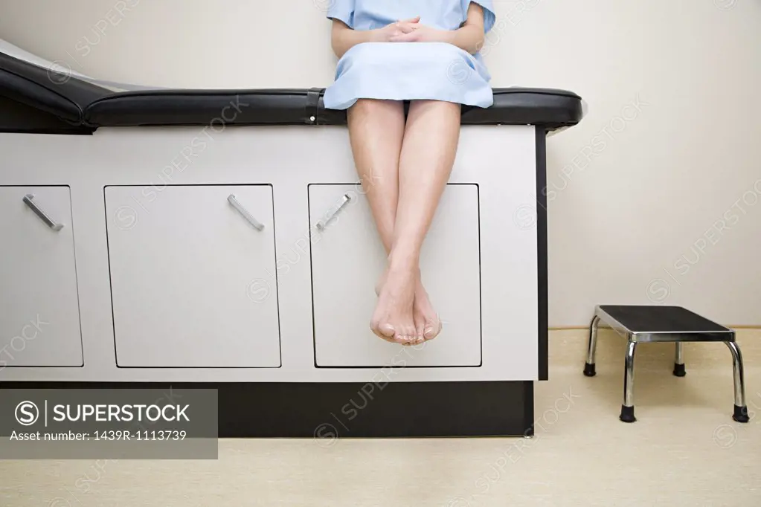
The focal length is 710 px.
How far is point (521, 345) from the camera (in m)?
1.570
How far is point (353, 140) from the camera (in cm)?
149.0
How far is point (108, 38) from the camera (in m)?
2.124
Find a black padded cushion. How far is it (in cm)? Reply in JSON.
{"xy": [305, 111], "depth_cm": 149.5}
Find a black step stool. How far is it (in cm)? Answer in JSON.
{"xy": [663, 331], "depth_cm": 168.8}
